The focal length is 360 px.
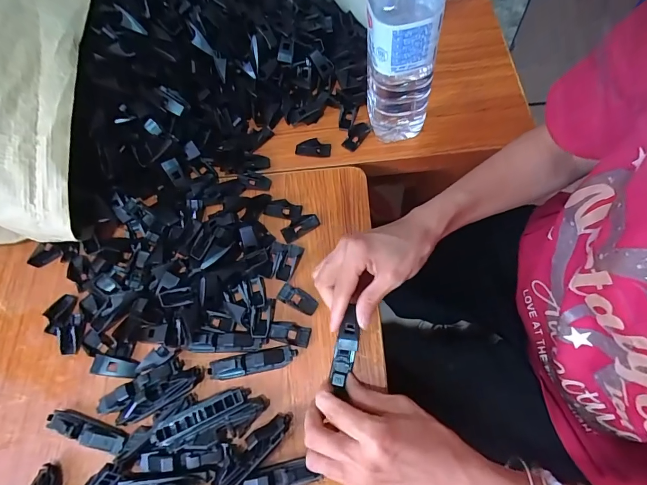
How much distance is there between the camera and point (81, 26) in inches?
15.24

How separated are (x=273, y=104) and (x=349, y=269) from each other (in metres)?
0.253

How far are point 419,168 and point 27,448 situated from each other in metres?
0.488

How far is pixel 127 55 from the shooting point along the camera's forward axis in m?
0.406

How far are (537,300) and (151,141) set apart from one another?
0.456 meters

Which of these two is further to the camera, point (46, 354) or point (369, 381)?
point (46, 354)

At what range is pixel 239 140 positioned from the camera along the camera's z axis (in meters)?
0.439

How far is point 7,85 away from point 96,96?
7.5cm

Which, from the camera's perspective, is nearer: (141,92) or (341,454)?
(341,454)

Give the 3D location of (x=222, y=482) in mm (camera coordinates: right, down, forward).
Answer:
(-82, 196, 297)

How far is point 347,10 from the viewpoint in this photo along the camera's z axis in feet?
1.580

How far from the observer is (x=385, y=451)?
25.0cm

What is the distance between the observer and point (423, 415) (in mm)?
279

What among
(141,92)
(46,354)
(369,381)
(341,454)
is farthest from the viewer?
(141,92)

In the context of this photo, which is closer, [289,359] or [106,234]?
[289,359]

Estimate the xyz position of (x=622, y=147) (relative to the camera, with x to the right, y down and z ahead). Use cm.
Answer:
(22.2, -7.1, 26.3)

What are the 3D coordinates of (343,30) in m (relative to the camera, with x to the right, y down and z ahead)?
(0.026, -0.273, 0.466)

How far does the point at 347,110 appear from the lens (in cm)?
44.6

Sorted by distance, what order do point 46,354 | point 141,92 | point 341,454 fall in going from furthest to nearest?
point 141,92 > point 46,354 > point 341,454

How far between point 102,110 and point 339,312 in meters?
0.334

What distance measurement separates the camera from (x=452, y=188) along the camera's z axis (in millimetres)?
357

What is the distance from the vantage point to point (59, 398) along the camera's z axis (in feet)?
1.170

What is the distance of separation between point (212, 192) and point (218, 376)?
0.641 feet
